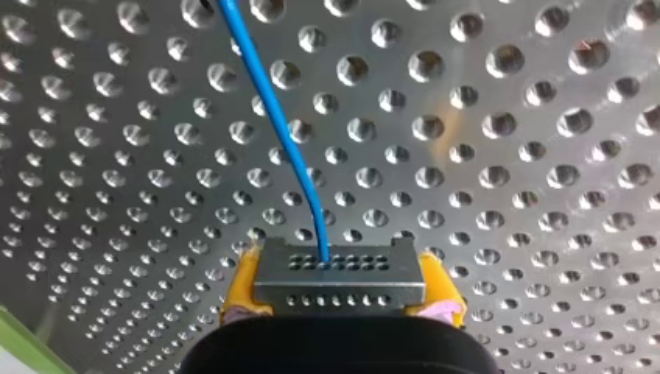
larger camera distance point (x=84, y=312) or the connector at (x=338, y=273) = point (x=84, y=312)
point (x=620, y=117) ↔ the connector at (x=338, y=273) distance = 89 millimeters
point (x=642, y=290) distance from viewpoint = 178 millimeters
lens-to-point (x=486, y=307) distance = 203 millimeters
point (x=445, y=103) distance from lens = 136 millimeters
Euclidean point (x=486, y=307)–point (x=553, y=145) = 89 millimeters
